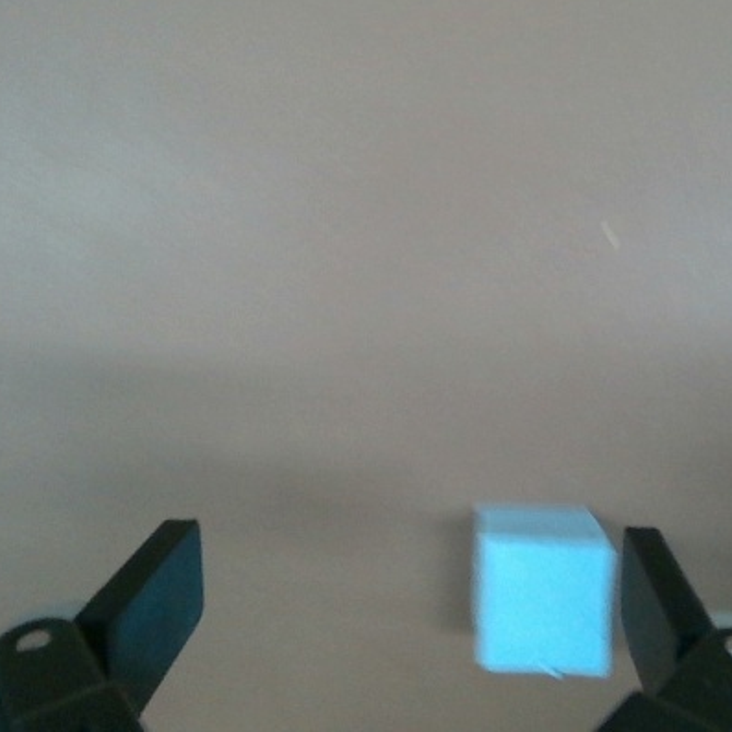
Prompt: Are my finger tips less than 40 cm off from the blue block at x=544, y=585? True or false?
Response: true

